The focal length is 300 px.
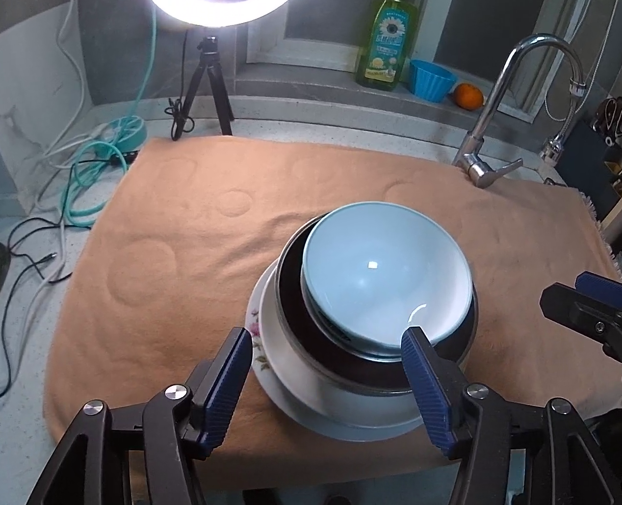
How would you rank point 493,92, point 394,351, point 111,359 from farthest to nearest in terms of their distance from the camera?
point 493,92 → point 111,359 → point 394,351

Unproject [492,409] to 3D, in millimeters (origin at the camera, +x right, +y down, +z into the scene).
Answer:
(47, 42, 61)

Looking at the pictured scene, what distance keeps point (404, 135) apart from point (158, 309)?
0.57 metres

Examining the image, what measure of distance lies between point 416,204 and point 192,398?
1.285 ft

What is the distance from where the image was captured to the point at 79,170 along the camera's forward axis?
0.40m

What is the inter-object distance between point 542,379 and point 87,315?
521mm

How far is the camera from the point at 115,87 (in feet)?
1.58

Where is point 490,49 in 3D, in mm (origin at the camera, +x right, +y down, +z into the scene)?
(448, -520, 533)

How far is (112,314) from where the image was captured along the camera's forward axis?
0.26 m

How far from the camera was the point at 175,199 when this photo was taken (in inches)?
14.03

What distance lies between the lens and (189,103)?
42.6cm

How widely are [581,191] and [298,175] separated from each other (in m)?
0.68

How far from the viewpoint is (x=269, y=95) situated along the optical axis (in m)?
0.54

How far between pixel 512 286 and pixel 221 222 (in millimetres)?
382

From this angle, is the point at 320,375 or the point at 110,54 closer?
the point at 320,375

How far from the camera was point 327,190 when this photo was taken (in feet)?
1.30

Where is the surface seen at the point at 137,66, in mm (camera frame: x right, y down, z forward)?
(-363, -380, 457)

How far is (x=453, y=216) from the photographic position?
39.9 centimetres

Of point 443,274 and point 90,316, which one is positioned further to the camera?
point 90,316

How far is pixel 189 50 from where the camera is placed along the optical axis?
44.7 cm

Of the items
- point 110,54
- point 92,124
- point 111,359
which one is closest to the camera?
point 111,359

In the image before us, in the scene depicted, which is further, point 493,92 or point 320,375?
point 493,92

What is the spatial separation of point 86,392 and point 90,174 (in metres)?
0.37
